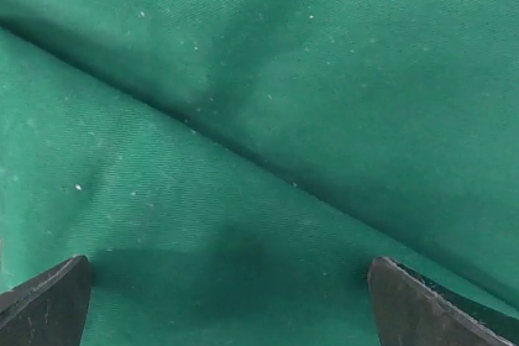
**distance gripper fingertips→the matte green cloth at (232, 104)? In m, please. Leave out the unit.**
0.050

